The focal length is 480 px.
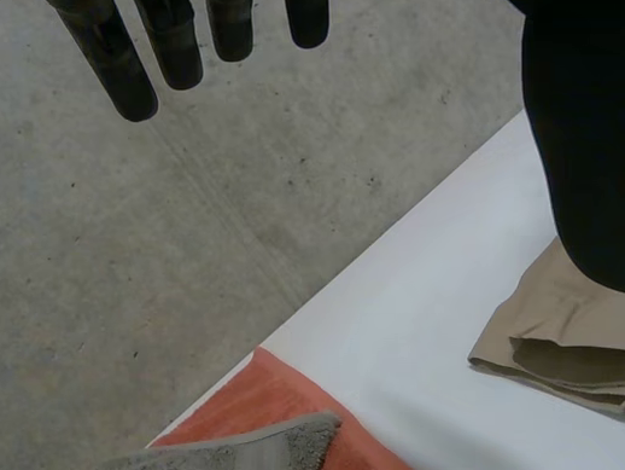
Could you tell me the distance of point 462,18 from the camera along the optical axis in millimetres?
822

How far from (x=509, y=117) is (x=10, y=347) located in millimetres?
848

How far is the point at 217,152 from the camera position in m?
0.67

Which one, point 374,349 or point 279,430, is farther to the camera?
point 374,349

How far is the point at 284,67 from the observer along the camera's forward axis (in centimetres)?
70.3

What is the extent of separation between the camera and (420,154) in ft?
2.56

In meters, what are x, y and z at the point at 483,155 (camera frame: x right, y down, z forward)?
(0.278, -0.130, 0.761)

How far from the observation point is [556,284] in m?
0.32

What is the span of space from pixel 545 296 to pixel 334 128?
0.47 meters

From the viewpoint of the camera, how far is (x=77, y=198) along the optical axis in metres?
0.60

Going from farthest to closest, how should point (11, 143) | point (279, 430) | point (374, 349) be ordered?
point (11, 143) > point (374, 349) > point (279, 430)

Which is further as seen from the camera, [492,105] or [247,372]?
[492,105]

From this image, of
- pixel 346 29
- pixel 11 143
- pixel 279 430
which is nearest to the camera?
pixel 279 430

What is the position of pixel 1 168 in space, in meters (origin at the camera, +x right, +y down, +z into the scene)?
(-0.375, -0.080, 0.573)

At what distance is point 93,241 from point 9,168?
0.425 ft

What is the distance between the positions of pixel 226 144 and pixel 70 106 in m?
0.20

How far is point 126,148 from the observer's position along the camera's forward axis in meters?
0.62

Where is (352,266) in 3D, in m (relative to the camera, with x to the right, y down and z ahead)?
(0.061, 0.046, 0.709)

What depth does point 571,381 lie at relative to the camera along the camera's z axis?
26.0 centimetres

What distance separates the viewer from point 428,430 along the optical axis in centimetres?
30.2

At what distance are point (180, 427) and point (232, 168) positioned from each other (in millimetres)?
340

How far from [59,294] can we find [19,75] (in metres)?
0.28

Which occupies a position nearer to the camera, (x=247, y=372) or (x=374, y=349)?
(x=374, y=349)
